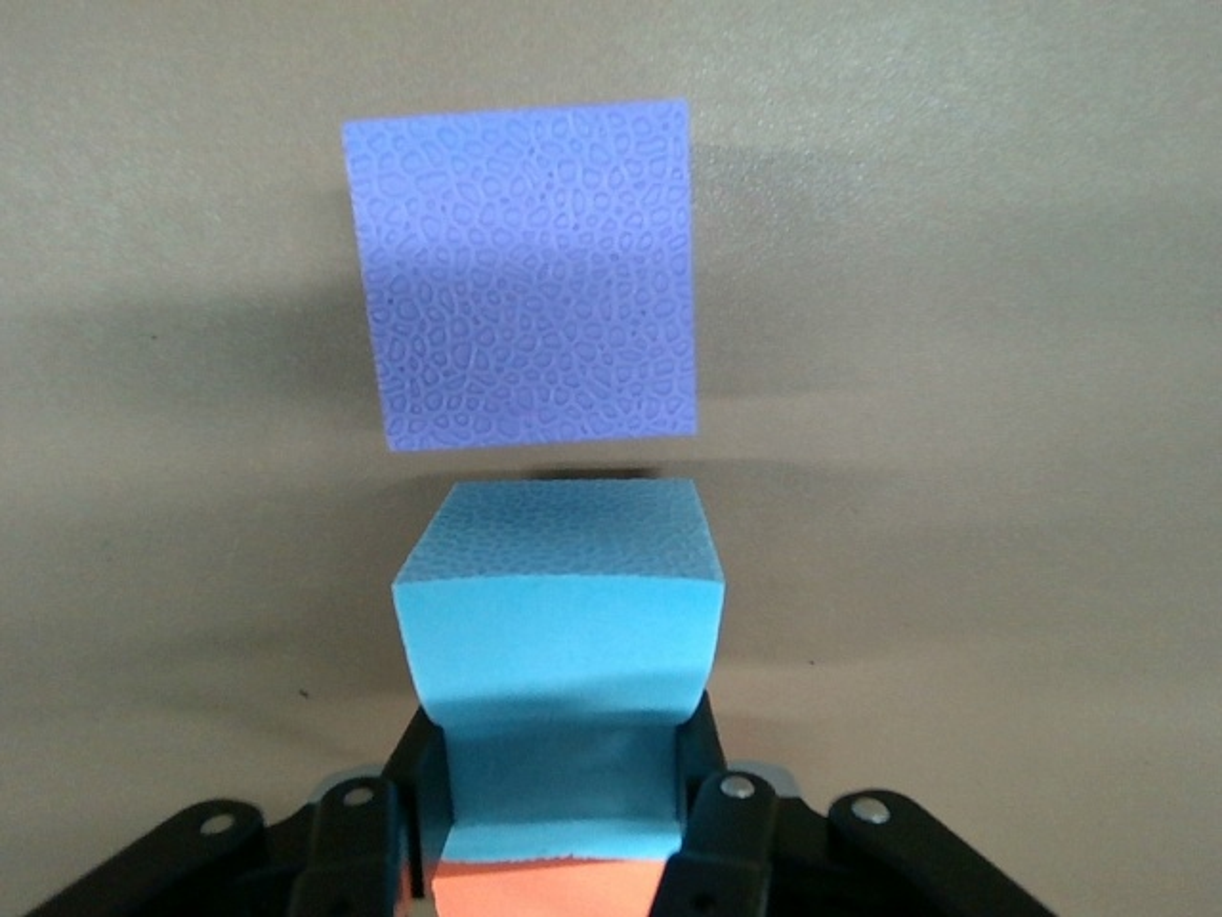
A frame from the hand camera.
**Question:** With pixel rows counted downward from the top edge, which has the smaller row number, the purple block at (524, 237) or the orange block at (537, 887)?
(A) the orange block
(B) the purple block
**Answer:** (B)

**Question:** If you scatter-plot the objects' pixel coordinates on matplotlib's default y-up axes without inverting them, which of the purple block at (524, 237) or the blue block at (558, 602) is plotted lower?
(A) the purple block
(B) the blue block
**Answer:** (A)

